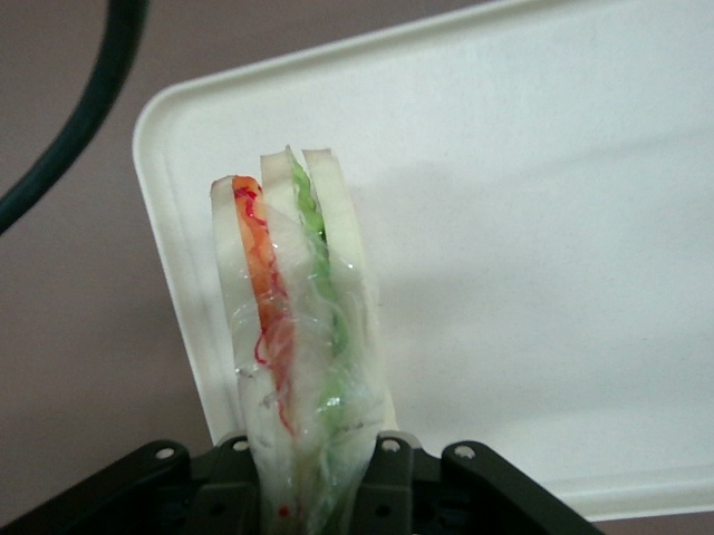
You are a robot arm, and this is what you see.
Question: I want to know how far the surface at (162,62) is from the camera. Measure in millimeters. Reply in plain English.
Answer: The surface at (162,62) sits about 227 mm away.

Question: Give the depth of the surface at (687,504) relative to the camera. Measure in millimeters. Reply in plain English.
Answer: Estimated at 239 mm.

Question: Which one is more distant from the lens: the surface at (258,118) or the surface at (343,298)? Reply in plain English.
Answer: I'd go with the surface at (258,118).

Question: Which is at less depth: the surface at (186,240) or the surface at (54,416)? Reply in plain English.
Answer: Looks like the surface at (186,240).

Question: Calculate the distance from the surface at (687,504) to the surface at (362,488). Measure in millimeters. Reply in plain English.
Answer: 245 mm

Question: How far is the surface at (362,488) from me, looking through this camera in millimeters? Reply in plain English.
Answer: It's about 93 mm away.

